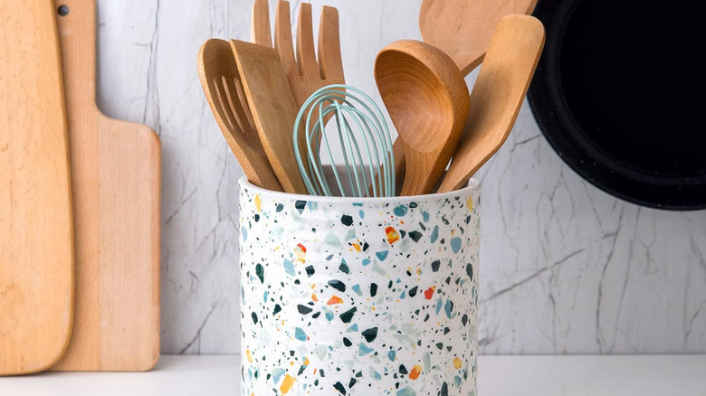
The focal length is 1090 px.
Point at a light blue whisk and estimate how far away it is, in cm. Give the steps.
Position in the image: (348, 137)
Edge pixels: (317, 90), (375, 196)
Size in pixels = √((375 - 317)² + (196 - 90)²) = 121 px
Physical size ≈ 6.9 cm
Depth = focal length × physical size / size in pixels = 1090 × 6.9 / 121 = 62.2 cm
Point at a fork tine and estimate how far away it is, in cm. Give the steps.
Position in the image: (329, 47)
Edge pixels: (327, 5), (332, 83)
Size in pixels = √((332 - 327)² + (83 - 5)²) = 78 px
Physical size ≈ 4.7 cm
Depth = focal length × physical size / size in pixels = 1090 × 4.7 / 78 = 65.7 cm
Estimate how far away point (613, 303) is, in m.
0.762
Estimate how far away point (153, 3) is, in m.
0.732
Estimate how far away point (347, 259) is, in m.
0.540
